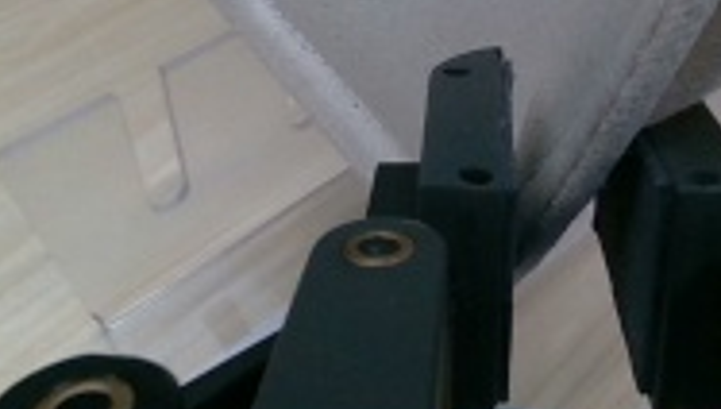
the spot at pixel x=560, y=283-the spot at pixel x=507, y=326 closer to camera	the spot at pixel x=507, y=326
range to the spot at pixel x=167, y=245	223 millimeters
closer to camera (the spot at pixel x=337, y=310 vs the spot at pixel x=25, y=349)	the spot at pixel x=337, y=310
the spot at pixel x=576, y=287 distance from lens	220 millimeters
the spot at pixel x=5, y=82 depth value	278 millimeters
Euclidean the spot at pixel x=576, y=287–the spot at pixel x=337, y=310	162 millimeters
